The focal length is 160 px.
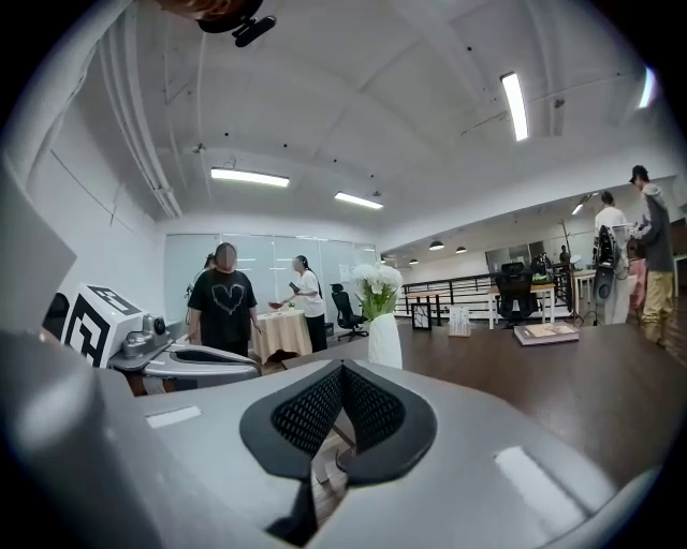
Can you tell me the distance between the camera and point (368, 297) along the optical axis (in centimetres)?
34.1

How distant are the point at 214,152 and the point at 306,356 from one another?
11.647 feet

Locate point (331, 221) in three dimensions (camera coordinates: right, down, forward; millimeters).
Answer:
(-323, -1487, 4077)

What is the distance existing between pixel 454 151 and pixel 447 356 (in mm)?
4053

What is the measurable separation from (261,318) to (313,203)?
10.001ft

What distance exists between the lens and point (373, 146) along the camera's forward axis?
100.78 inches

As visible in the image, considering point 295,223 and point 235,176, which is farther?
point 295,223

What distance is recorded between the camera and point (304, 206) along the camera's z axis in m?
3.70

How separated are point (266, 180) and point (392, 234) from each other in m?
3.52

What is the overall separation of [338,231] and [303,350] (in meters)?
3.03

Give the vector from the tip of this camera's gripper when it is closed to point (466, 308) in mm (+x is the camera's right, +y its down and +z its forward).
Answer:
(561, 82, 518)

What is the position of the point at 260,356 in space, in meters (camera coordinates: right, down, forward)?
(-1.207, 1.134, 2.074)

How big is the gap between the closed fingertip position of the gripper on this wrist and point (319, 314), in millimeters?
2393

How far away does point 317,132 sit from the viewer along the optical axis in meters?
2.16

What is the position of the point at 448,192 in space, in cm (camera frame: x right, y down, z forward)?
(238.1, -196.4, 306.9)

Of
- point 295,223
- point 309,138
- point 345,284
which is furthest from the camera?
point 345,284

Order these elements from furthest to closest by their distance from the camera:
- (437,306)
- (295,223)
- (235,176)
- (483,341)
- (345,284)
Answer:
(345,284) → (295,223) → (437,306) → (235,176) → (483,341)

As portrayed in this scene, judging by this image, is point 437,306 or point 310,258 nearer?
point 437,306

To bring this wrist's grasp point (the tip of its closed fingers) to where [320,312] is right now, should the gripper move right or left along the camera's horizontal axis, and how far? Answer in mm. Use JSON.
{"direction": "left", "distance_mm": 345}

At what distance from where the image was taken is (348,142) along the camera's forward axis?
2.44 m

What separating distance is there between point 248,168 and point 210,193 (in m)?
0.86

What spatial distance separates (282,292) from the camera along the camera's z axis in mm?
3173

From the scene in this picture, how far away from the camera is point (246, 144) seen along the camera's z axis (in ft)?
6.72

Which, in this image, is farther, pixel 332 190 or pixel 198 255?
pixel 332 190

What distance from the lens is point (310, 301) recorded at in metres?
2.37

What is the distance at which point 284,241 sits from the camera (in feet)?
11.00

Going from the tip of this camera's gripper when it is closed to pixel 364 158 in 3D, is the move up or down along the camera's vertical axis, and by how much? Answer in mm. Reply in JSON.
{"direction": "up", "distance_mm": 2521}
